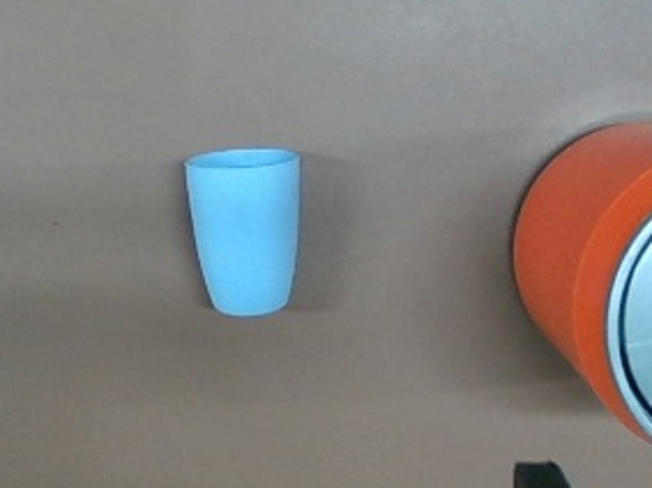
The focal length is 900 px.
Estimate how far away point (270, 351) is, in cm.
66.9
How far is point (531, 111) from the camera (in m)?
0.640
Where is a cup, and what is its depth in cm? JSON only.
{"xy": [245, 233], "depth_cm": 59.8}
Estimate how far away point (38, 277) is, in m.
0.671
